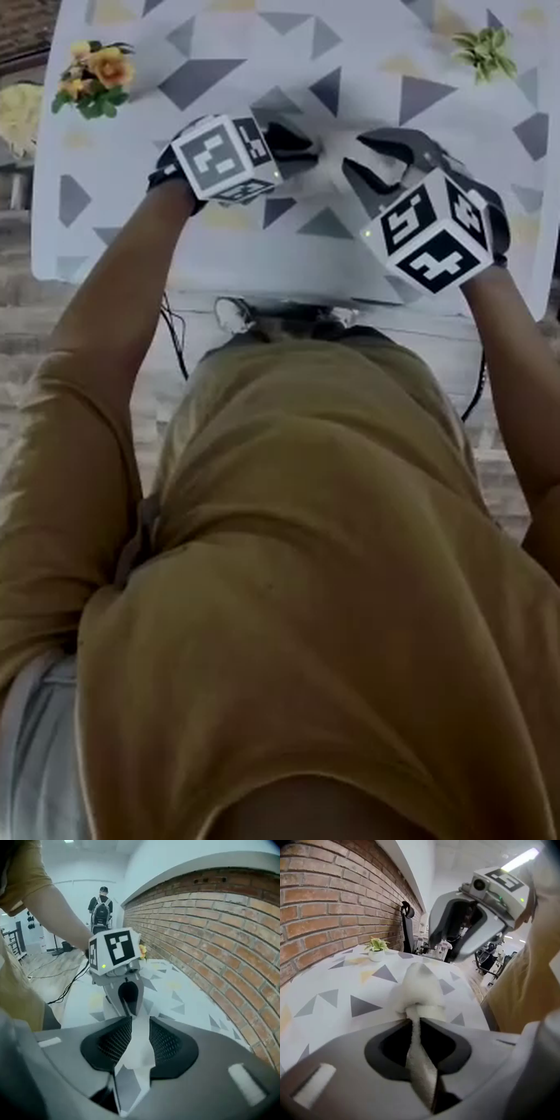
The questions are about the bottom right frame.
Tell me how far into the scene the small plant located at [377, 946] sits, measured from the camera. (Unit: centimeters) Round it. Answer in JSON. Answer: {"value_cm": 25}
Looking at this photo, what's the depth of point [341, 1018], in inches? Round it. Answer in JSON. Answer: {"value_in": 4}
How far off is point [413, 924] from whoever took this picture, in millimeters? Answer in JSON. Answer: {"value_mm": 1492}
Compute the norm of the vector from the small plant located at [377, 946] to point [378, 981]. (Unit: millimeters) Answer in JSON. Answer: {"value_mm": 139}
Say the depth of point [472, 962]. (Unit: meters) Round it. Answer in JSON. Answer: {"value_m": 3.71}
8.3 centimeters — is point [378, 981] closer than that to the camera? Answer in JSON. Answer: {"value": false}
